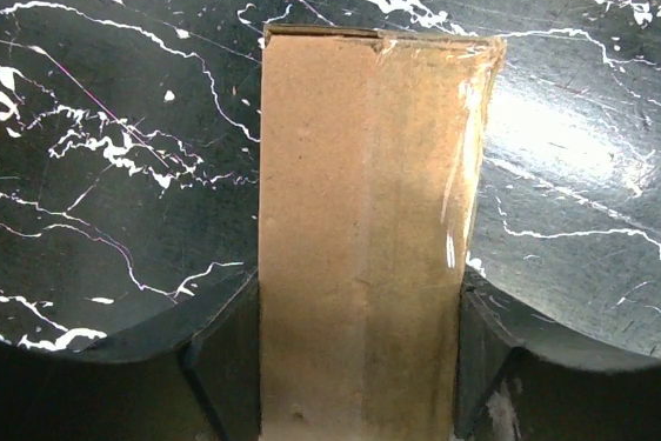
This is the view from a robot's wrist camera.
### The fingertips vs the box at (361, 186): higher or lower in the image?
Lower.

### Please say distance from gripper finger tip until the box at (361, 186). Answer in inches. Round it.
2 inches.

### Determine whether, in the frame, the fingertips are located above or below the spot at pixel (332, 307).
Above.

